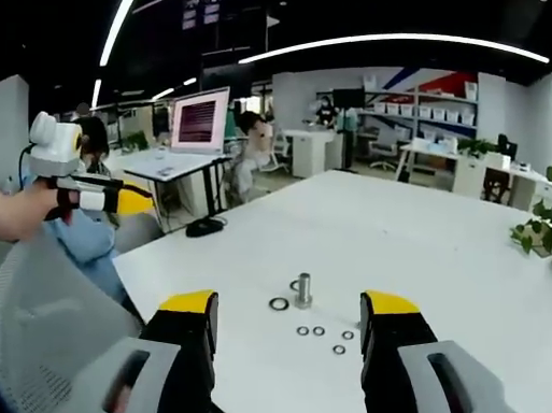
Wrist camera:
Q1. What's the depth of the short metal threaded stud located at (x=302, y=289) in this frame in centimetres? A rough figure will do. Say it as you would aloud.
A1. Thirty-six centimetres.

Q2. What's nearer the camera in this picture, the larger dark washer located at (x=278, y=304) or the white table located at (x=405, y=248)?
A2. The larger dark washer.

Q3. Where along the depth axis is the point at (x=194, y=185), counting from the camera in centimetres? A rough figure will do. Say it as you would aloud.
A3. Two hundred nineteen centimetres.

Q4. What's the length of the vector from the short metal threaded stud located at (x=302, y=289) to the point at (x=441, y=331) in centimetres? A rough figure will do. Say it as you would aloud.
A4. Twenty-six centimetres.

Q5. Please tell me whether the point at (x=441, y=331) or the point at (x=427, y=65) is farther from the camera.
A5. The point at (x=427, y=65).

